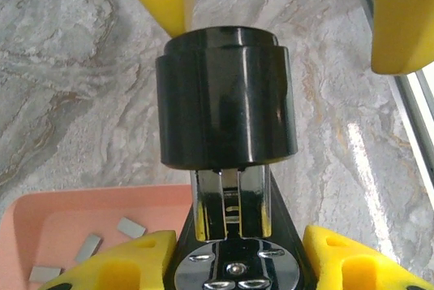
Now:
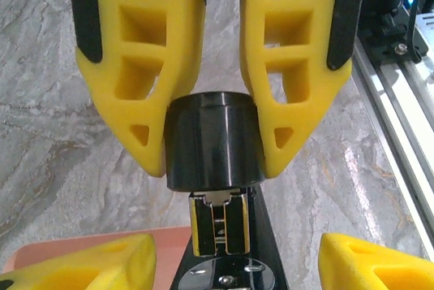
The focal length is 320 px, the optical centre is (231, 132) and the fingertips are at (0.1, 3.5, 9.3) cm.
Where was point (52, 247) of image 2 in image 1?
[52, 199]
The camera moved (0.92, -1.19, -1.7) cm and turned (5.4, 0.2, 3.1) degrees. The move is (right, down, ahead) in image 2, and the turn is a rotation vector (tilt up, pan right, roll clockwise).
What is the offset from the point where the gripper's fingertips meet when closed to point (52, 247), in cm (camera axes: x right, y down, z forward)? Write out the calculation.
In image 1: (52, 199)
Lens distortion: small
Corrected for the turn = (52, 199) rotated by (-5.4, -0.2, -3.1) degrees = (51, 241)
Shift in y = 241 - 247 = -6 px, too small to triangulate
Depth ≈ 28.0 cm
Right of the camera ≈ -16.0 cm
Down from the camera ≈ 10.2 cm
Offset = (right, down, depth) - fingertips = (-16.0, 10.2, 28.0) - (0.1, 3.5, 9.3) = (-16.1, 6.7, 18.7) cm
Would closing now pinch that exact spot? no
